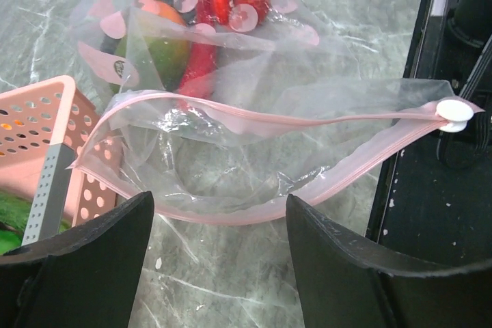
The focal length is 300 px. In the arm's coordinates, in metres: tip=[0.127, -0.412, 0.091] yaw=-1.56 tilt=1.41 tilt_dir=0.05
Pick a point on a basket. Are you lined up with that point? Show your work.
Basket: at (16, 133)
Spot straight below the gripper: (251, 240)
Error right in the picture ≈ -0.215 m
Error up in the picture ≈ 0.103 m
Picture right, in the arm's axes = (cos(yaw), sin(yaw)) = (cos(-1.56), sin(-1.56)) = (0.011, -1.000)
Picture up, in the arm's axes = (-sin(yaw), cos(yaw)) = (1.000, 0.011)
Move = error right × picture right + error up × picture up = -0.215 × (0.011, -1.000) + 0.103 × (1.000, 0.011) = (0.101, 0.216) m
New position = tip + move = (0.127, -0.412) + (0.101, 0.216) = (0.228, -0.196) m
Distance to move = √(0.101² + 0.216²) = 0.238 m
Lined up (within 0.02 m)? 0.238 ≥ 0.02, so no
